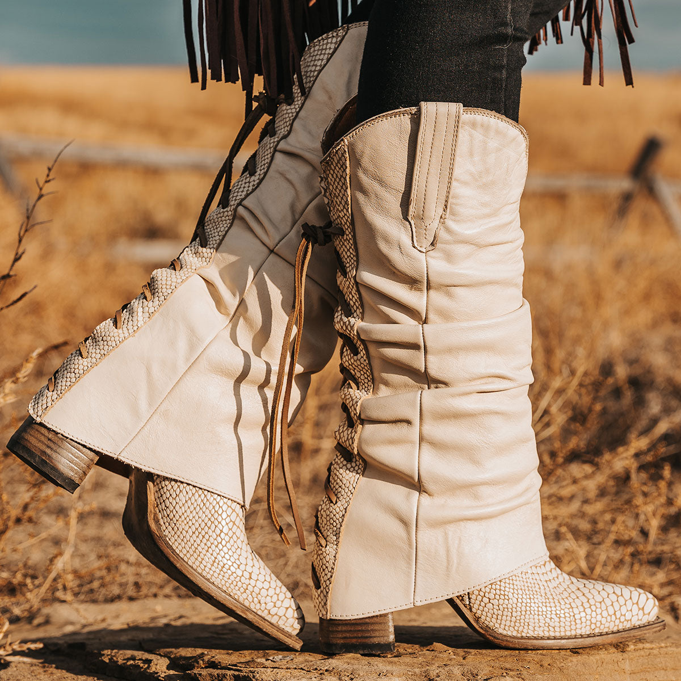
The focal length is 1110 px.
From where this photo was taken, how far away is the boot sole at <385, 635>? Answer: 899mm
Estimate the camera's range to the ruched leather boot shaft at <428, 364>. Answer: 856mm
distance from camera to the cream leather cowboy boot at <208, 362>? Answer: 910mm
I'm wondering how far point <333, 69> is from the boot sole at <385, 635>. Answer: 464mm
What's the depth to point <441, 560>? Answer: 866mm
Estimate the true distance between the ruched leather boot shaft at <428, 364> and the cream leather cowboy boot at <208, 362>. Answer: 184mm
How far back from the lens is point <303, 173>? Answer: 928mm
